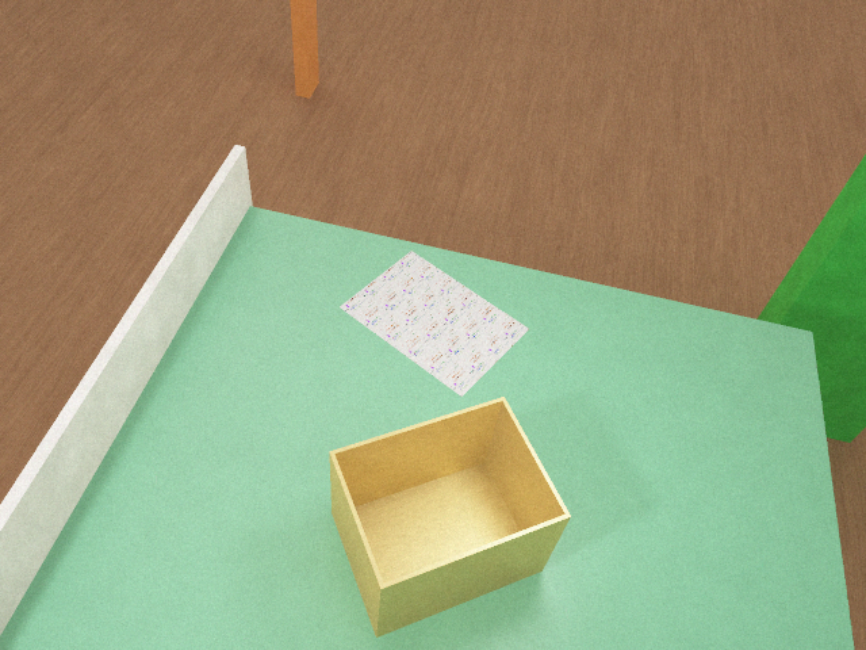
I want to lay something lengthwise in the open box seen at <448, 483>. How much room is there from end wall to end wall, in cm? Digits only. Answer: 25.5
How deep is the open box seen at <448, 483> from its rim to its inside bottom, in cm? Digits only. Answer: 18.4
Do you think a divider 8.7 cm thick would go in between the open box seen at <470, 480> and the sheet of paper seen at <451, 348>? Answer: Yes.
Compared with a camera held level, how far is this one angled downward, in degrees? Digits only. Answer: 50
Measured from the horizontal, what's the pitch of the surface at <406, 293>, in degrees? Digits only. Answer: 0
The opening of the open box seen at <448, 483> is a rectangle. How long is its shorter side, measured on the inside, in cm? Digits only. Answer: 18.9
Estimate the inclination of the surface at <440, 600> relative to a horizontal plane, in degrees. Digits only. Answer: 90
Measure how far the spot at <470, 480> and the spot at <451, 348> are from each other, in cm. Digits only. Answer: 27.0
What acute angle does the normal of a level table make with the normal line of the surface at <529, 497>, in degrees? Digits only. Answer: 90
